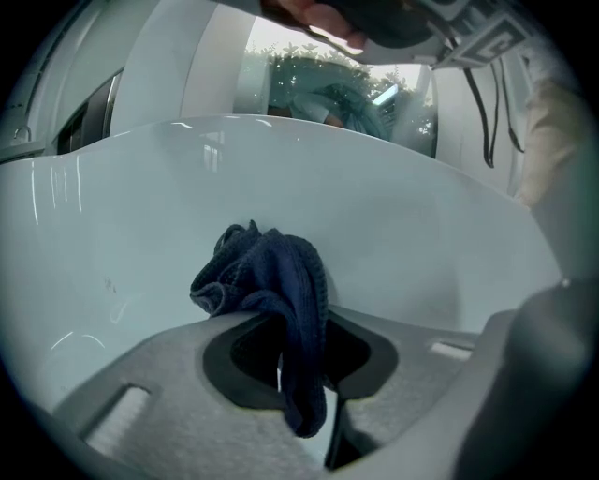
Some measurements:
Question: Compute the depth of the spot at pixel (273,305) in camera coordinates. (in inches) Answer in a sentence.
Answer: In this image, the depth of the spot at pixel (273,305) is roughly 3.6 inches.

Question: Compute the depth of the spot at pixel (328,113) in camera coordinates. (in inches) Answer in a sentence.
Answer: In this image, the depth of the spot at pixel (328,113) is roughly 39.1 inches.

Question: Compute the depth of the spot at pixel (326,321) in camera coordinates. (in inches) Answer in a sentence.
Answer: In this image, the depth of the spot at pixel (326,321) is roughly 3.2 inches.

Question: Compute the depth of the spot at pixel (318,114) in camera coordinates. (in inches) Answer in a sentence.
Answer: In this image, the depth of the spot at pixel (318,114) is roughly 39.2 inches.

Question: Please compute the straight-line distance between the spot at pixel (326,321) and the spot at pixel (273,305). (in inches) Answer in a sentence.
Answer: As the crow flies, the spot at pixel (326,321) to the spot at pixel (273,305) is 1.4 inches.

